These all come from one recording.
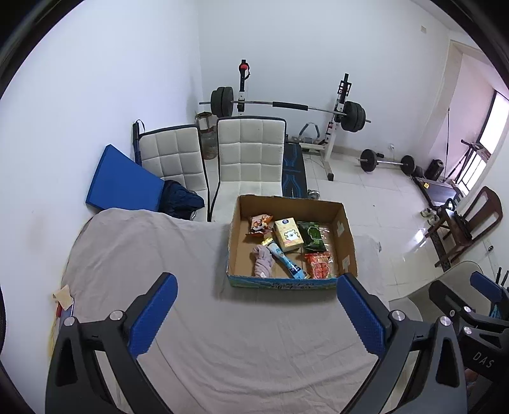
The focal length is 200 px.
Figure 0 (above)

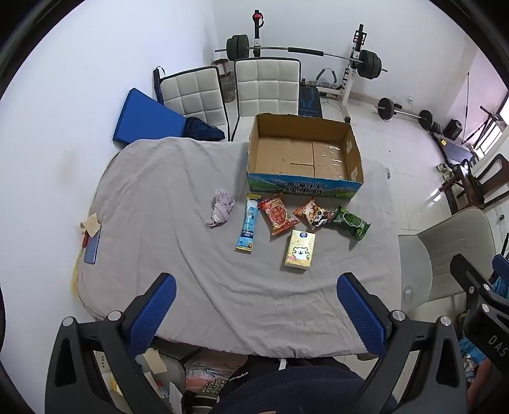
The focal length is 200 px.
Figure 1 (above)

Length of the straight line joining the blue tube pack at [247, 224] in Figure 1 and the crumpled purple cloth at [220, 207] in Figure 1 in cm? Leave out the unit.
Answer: 9.0
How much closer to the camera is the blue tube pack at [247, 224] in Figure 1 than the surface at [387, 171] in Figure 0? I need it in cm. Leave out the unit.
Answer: 161.5
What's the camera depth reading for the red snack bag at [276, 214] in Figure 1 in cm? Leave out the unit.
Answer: 54.4
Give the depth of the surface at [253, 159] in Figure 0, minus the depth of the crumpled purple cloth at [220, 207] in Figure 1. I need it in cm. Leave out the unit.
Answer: 59.3
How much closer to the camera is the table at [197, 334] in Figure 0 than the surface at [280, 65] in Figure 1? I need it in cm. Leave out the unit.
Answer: 46.1
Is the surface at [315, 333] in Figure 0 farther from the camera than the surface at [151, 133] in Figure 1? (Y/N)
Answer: N
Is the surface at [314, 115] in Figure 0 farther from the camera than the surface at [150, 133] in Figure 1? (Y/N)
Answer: Y
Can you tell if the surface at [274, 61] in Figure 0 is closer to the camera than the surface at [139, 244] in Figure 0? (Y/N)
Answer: N
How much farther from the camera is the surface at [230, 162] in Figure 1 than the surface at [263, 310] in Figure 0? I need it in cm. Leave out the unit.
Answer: 17.6
